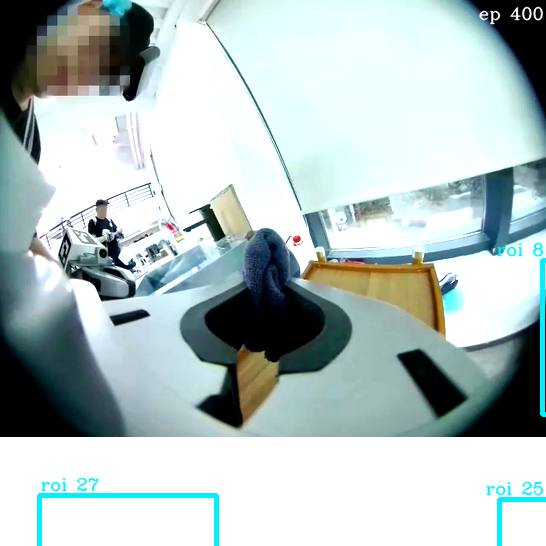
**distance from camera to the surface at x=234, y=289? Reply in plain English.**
Maybe 76mm.

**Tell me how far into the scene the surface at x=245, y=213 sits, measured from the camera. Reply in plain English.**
Depth: 515mm.

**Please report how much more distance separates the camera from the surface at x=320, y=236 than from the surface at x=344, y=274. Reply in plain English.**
Around 426mm deeper.

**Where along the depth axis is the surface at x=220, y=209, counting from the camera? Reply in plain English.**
Depth: 630mm.

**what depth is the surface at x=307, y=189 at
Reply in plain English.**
Maybe 535mm.

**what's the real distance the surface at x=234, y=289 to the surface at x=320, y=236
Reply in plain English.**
It comes to 683mm.

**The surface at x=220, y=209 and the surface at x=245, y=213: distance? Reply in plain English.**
195mm or so.

